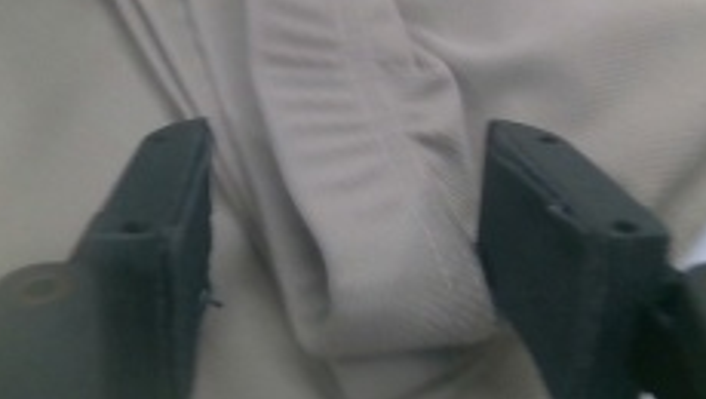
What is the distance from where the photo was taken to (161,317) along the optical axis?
0.068m

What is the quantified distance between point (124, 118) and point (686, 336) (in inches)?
3.69

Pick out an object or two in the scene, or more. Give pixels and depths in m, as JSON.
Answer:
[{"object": "garment", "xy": [360, 145], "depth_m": 0.098}]

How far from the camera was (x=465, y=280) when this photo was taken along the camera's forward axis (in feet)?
0.297

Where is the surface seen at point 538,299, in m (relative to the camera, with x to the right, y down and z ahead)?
(0.021, 0.011, 0.080)

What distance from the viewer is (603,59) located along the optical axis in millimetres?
116

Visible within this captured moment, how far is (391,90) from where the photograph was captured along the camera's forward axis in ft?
0.346

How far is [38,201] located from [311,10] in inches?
2.22

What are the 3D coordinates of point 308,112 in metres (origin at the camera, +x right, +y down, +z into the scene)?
(-0.007, -0.013, 0.099)

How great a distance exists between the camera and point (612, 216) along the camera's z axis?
72 millimetres

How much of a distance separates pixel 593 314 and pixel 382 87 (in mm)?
49

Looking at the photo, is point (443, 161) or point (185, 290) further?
point (443, 161)

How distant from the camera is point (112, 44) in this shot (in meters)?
0.127

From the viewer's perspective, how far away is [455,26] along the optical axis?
0.124 metres

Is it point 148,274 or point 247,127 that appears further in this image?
point 247,127

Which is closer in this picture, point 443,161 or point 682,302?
point 682,302

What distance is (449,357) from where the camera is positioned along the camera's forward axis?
0.311ft
